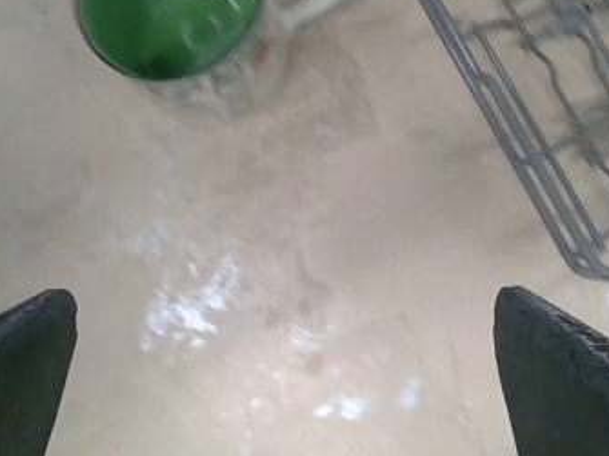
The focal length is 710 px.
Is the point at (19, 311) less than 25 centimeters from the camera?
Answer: yes
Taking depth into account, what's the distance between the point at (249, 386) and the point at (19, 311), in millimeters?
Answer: About 334 millimeters, straight-line.
